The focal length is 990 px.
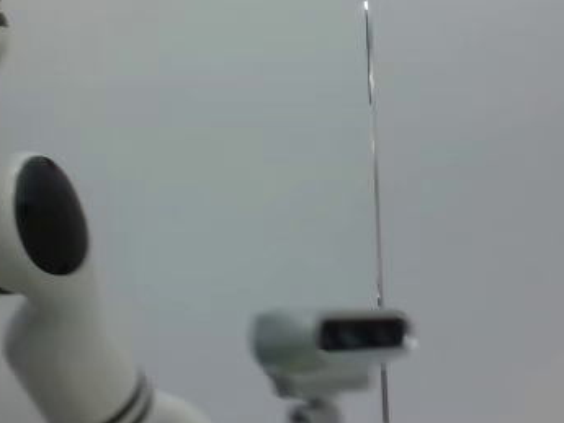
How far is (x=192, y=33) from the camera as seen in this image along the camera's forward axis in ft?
2.914

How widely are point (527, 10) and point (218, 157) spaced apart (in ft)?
1.042

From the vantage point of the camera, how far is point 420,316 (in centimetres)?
87.2

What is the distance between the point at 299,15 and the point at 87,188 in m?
0.248

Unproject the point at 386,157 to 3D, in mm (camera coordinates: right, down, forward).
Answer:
(94, -49, 887)

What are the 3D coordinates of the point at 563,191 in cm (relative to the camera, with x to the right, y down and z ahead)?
(25.2, -1.8, 89.1)

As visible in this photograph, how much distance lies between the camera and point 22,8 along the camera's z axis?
2.887 ft

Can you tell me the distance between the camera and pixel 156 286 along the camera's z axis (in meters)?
0.857

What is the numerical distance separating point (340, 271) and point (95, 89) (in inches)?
10.68

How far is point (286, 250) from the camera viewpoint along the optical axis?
0.870 meters

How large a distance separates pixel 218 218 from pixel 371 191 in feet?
0.455

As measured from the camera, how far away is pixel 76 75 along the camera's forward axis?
0.875m

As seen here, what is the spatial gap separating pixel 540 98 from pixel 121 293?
0.414 meters

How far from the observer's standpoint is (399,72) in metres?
0.898

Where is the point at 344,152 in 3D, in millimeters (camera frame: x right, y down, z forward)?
(56, -53, 884)

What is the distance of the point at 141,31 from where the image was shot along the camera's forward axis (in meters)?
0.885

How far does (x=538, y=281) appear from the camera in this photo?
0.881 m

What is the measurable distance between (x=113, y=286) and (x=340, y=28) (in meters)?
0.309
